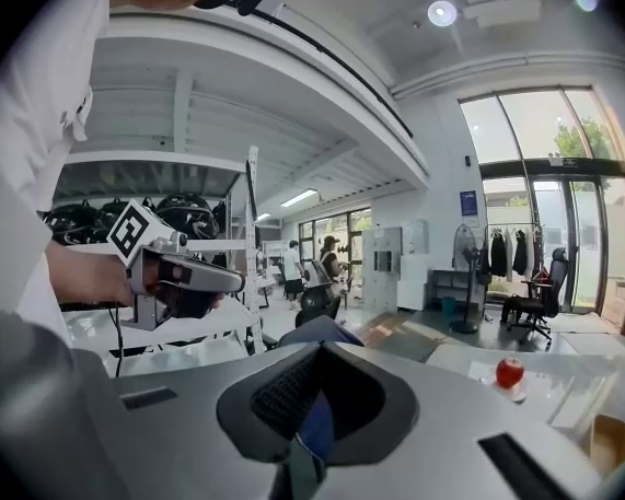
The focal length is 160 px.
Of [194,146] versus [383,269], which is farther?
[383,269]

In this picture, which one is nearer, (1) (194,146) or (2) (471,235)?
(1) (194,146)

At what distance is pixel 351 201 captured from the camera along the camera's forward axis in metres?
4.317

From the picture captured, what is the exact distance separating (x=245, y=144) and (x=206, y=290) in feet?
8.708

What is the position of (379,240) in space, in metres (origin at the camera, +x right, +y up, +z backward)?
(1.406, 0.221, -3.343)

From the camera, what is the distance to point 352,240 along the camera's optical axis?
15.550 ft

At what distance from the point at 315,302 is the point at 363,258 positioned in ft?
8.902

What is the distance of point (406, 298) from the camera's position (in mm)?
2777

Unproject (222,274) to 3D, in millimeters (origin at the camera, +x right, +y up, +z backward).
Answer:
(-112, -29, -192)

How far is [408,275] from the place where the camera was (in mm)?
2769

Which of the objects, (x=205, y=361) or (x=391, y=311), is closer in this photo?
(x=205, y=361)

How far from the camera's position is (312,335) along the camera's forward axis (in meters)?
0.584

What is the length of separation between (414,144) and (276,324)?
3.863 meters

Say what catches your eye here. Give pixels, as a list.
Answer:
- container [608,444]

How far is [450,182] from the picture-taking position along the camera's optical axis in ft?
8.354

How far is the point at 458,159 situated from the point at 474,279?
91.60 inches

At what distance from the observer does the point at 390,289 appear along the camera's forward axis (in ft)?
10.111

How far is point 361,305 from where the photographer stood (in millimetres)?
3596
